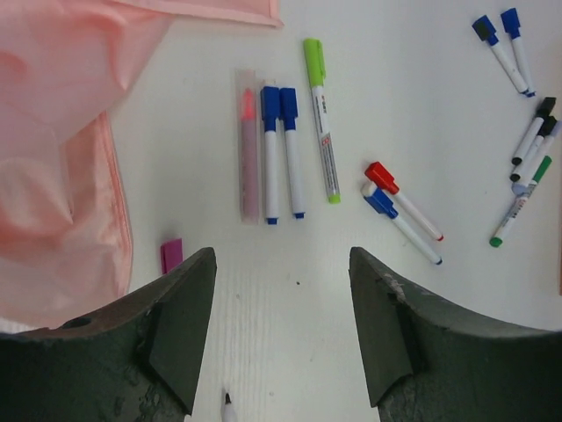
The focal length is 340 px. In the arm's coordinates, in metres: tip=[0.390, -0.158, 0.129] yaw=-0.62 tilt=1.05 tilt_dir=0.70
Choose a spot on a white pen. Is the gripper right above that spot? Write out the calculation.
White pen: pixel (485, 30)
Where the gripper would land: (221, 253)
Offset right in the picture ≈ 0.282 m
Offset up in the picture ≈ 0.242 m
Picture right, in the arm's axes = (cos(yaw), sin(yaw)) = (cos(-0.62), sin(-0.62)) = (0.814, -0.581)
Picture up, in the arm's axes = (-sin(yaw), cos(yaw)) = (0.581, 0.814)
Move = offset right × picture right + offset up × picture up = 0.282 × (0.814, -0.581) + 0.242 × (0.581, 0.814) = (0.370, 0.033) m
New position = tip + move = (0.390, -0.158) + (0.370, 0.033) = (0.760, -0.125) m
Distance to move = √(0.370² + 0.033²) = 0.371 m
Lined up (within 0.02 m)? 0.371 ≥ 0.02, so no
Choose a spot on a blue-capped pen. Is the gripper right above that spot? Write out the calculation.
Blue-capped pen: pixel (373, 193)
Where the gripper would land: (221, 253)
Offset right in the picture ≈ 0.130 m
Offset up in the picture ≈ 0.051 m
Picture right, in the arm's axes = (cos(yaw), sin(yaw)) = (cos(-0.62), sin(-0.62)) = (0.814, -0.581)
Picture up, in the arm's axes = (-sin(yaw), cos(yaw)) = (0.581, 0.814)
Move = offset right × picture right + offset up × picture up = 0.130 × (0.814, -0.581) + 0.051 × (0.581, 0.814) = (0.135, -0.034) m
New position = tip + move = (0.390, -0.158) + (0.135, -0.034) = (0.525, -0.192) m
Distance to move = √(0.135² + (-0.034)²) = 0.139 m
Lined up (within 0.02 m)? 0.139 ≥ 0.02, so no
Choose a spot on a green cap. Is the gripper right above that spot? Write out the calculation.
Green cap: pixel (313, 46)
Where the gripper would land: (221, 253)
Offset right in the picture ≈ 0.070 m
Offset up in the picture ≈ 0.173 m
Picture right, in the arm's axes = (cos(yaw), sin(yaw)) = (cos(-0.62), sin(-0.62)) = (0.814, -0.581)
Picture up, in the arm's axes = (-sin(yaw), cos(yaw)) = (0.581, 0.814)
Move = offset right × picture right + offset up × picture up = 0.070 × (0.814, -0.581) + 0.173 × (0.581, 0.814) = (0.157, 0.100) m
New position = tip + move = (0.390, -0.158) + (0.157, 0.100) = (0.547, -0.058) m
Distance to move = √(0.157² + 0.100²) = 0.186 m
Lined up (within 0.02 m)? 0.186 ≥ 0.02, so no
